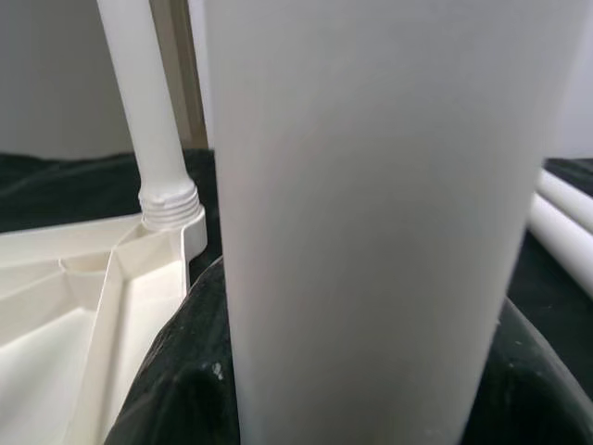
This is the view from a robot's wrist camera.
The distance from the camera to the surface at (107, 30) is 28.0 centimeters.
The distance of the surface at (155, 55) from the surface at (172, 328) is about 28.8 centimeters.
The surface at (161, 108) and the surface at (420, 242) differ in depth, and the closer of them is the surface at (420, 242).
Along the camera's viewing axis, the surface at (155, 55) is 29.5 centimeters out.
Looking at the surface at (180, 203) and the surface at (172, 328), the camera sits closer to the surface at (172, 328).
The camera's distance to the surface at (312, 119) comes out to 4.8 centimeters.
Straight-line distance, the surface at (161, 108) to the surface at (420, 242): 30.0 centimeters.
